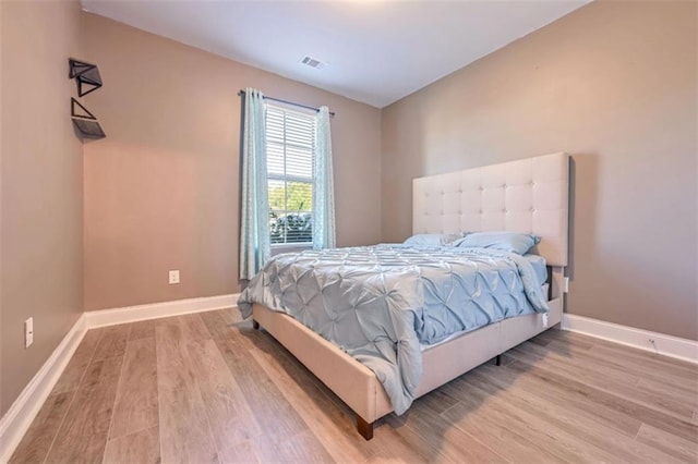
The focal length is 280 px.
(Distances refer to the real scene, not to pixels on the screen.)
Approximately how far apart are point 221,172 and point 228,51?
1262 millimetres

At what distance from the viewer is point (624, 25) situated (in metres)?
2.13

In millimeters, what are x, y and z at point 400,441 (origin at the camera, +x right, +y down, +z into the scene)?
(214, 867, 1167)

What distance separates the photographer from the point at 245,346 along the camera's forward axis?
2082mm

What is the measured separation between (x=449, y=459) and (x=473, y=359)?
60cm

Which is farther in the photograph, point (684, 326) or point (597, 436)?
point (684, 326)

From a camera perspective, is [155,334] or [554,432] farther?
[155,334]

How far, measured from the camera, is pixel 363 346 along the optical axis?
1.29 metres

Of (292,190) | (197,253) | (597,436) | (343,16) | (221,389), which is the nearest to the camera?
(597,436)

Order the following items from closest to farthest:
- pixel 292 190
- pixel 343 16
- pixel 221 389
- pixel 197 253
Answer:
pixel 221 389 → pixel 343 16 → pixel 197 253 → pixel 292 190

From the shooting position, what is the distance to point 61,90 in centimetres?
186

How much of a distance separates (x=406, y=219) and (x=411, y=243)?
972 millimetres

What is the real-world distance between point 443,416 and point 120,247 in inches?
114

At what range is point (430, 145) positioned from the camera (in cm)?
364

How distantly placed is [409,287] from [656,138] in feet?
7.33

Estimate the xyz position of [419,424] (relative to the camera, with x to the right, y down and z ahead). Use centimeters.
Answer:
(32, 87, 127)

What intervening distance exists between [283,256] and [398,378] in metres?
1.44

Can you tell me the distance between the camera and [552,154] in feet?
8.09

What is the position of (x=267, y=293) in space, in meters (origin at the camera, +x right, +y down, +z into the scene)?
(-0.62, 0.47, 2.17)

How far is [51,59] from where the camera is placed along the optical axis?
66.4 inches

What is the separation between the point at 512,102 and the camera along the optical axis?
2816 millimetres

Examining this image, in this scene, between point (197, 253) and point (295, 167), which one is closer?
point (197, 253)

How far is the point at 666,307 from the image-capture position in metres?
1.96
